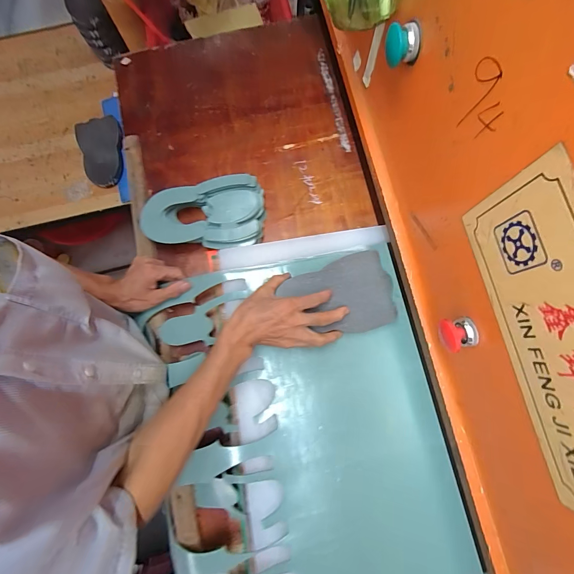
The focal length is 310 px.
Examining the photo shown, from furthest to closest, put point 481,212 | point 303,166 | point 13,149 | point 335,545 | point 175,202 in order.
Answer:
point 13,149
point 303,166
point 175,202
point 335,545
point 481,212

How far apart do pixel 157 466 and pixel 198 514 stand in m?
0.211

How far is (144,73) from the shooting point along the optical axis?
659mm

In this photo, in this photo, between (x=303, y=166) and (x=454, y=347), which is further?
(x=303, y=166)

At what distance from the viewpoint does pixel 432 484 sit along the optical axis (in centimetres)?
47.6

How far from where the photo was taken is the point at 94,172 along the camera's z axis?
83.3 centimetres

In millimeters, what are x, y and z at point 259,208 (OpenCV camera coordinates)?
(-49, -141, 566)

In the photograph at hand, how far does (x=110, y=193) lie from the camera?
840 millimetres

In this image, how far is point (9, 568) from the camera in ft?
0.648

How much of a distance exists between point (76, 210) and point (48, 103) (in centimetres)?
33.5

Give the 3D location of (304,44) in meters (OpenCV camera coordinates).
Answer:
(0.037, -0.516, 0.668)

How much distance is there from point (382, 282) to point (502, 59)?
0.312 m

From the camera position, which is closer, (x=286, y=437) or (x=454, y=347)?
(x=454, y=347)

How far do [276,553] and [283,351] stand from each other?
0.288 metres

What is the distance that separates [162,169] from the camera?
60.9 cm

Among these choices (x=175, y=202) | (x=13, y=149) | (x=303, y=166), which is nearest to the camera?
(x=175, y=202)

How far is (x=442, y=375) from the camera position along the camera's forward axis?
16.66 inches

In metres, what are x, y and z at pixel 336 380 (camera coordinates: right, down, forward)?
(0.080, 0.150, 0.507)

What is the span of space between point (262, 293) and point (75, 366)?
0.816 ft

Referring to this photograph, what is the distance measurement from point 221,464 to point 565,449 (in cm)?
40.8

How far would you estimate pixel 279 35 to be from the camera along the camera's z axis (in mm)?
679

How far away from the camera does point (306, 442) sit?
0.483 m

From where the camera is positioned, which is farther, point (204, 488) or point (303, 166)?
point (303, 166)
